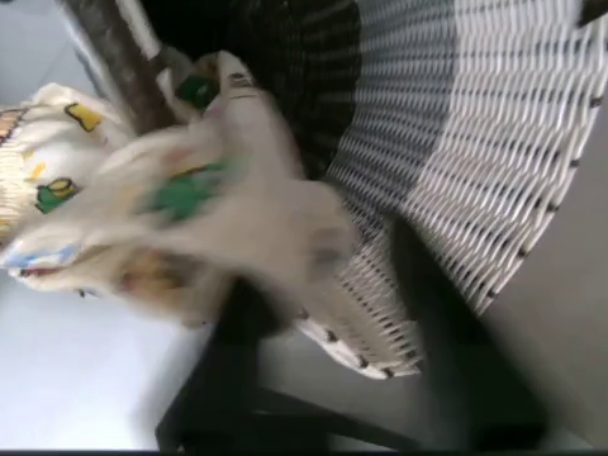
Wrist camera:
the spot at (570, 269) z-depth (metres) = 0.900
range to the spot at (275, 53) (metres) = 0.623
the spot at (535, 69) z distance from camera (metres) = 0.329
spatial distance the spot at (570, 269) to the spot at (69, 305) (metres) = 0.979
